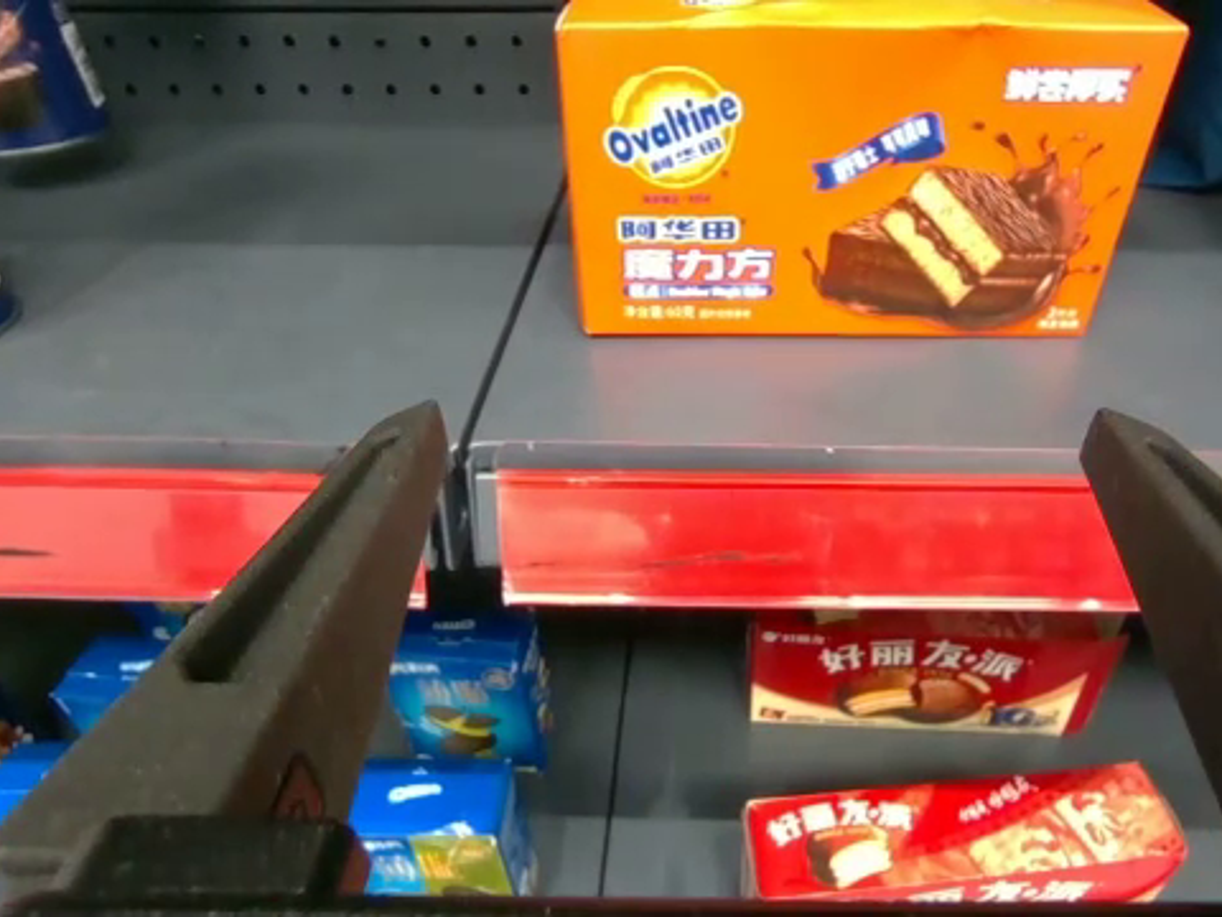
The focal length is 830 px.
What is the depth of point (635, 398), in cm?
25.7
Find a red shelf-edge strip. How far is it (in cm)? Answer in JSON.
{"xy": [16, 533], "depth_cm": 24.7}
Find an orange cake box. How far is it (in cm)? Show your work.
Location: (859, 161)
Opposite edges: (568, 168), (1139, 168)
Span in the image = 1139 − 568 = 571 px
True span ≈ 17.0 cm
Depth = focal length × true span ÷ span in the image = 830 × 17.0 ÷ 571 = 24.7 cm
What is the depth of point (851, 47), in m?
0.222
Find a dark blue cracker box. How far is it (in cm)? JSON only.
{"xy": [436, 816], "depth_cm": 43.8}
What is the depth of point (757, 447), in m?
0.237
